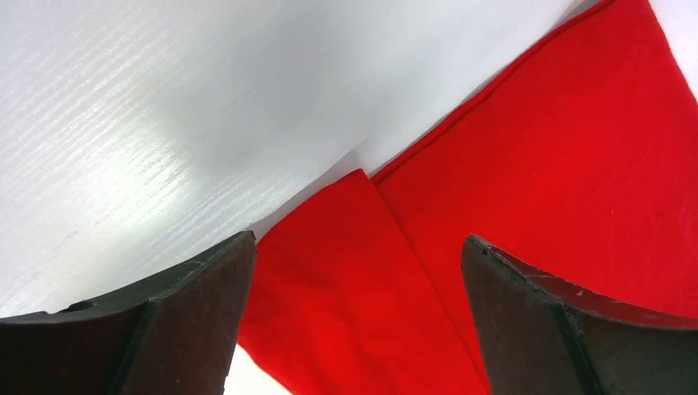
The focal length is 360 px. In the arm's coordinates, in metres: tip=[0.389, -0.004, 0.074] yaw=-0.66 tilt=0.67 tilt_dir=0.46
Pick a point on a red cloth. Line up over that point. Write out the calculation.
Red cloth: at (553, 170)
Going straight down, the gripper lands at: (322, 205)
Error right in the image ≈ 0.162 m
Error up in the image ≈ 0.011 m
Image right, in the arm's axes = (cos(yaw), sin(yaw)) = (cos(-0.66), sin(-0.66)) = (0.790, -0.613)
Image up, in the arm's axes = (-sin(yaw), cos(yaw)) = (0.613, 0.790)
Move = error right * image right + error up * image up = 0.162 * (0.790, -0.613) + 0.011 * (0.613, 0.790) = (0.135, -0.091) m
Target = tip + move = (0.389, -0.004) + (0.135, -0.091) = (0.524, -0.095) m
Distance to move = sqrt(0.135^2 + (-0.091)^2) = 0.163 m
Lined up before the move (within 0.02 m)? 0.163 >= 0.02, so no
